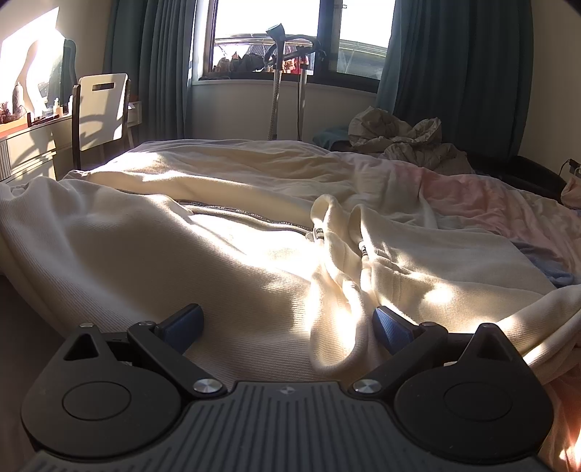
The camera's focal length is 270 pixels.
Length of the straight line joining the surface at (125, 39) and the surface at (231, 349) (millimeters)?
2070
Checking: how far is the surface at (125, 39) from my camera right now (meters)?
1.192
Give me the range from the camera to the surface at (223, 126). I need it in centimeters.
162.0
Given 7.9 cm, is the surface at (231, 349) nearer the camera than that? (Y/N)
N.
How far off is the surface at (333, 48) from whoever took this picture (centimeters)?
143.3
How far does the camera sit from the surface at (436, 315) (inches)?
6.1
